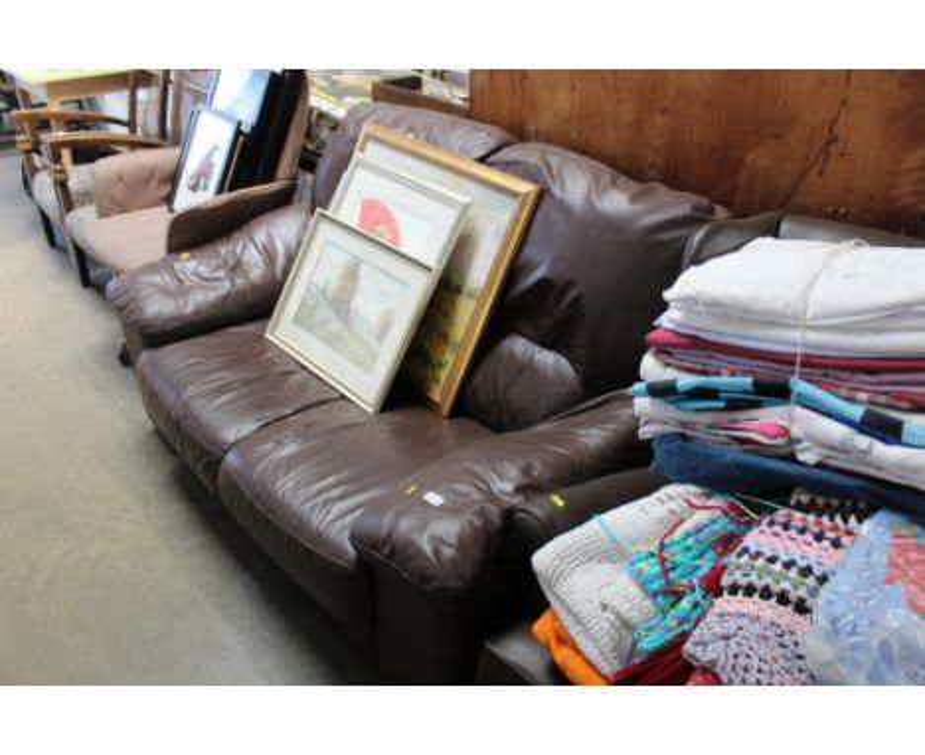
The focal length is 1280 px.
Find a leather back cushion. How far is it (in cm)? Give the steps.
Pixel: (580, 285)
Endpoints: (508, 429), (629, 178)
Apparent size = √((629 - 508)² + (429 - 178)²) = 279 px
Real size ≈ 58.8 cm
Distance = focal length × real size / apparent size = 1280 × 58.8 / 279 = 269.8 cm
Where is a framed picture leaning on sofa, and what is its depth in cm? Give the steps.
Pixel: (465, 259)
Endpoints: (451, 410), (455, 155)
Apparent size = √((455 - 451)² + (410 - 155)²) = 255 px
Real size ≈ 57.7 cm
Distance = focal length × real size / apparent size = 1280 × 57.7 / 255 = 289.6 cm
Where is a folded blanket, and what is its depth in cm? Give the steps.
Pixel: (603, 574)
Endpoints: (574, 639), (671, 485)
Apparent size = √((671 - 574)² + (639 - 485)²) = 182 px
Real size ≈ 29.9 cm
Distance = focal length × real size / apparent size = 1280 × 29.9 / 182 = 210.3 cm
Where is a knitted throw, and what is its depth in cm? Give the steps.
Pixel: (775, 593)
Endpoints: (722, 678), (831, 499)
Apparent size = √((831 - 722)² + (678 - 499)²) = 210 px
Real size ≈ 32.3 cm
Distance = focal length × real size / apparent size = 1280 × 32.3 / 210 = 196.9 cm
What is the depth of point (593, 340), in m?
2.665
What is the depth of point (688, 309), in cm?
217.4
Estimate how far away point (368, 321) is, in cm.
297.5
